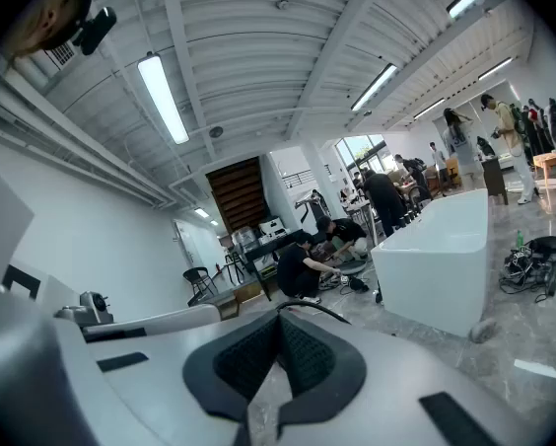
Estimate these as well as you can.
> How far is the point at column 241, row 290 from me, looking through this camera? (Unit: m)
That's 2.514 meters.
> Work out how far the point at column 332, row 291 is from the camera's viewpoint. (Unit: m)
The point at column 332, row 291 sits about 1.686 meters away.
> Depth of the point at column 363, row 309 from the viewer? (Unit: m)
Roughly 1.135 meters from the viewpoint.
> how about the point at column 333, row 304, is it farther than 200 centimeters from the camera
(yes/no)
no
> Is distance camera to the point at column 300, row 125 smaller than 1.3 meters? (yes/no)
no
